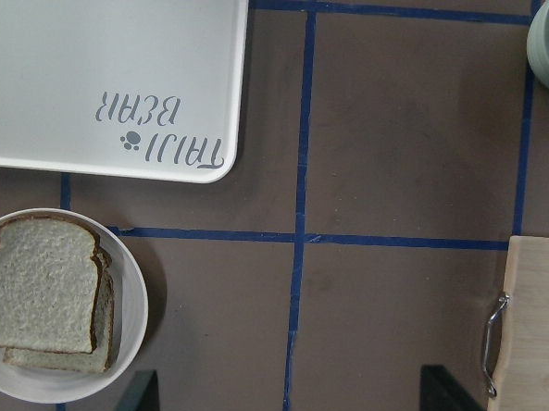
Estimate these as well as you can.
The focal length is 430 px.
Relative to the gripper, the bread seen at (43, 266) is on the left.
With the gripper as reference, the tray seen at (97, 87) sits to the left.
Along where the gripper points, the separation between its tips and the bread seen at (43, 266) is 0.243 m.
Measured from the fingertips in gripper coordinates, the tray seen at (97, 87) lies 0.171 m to the left, 0.162 m up and 0.292 m forward.
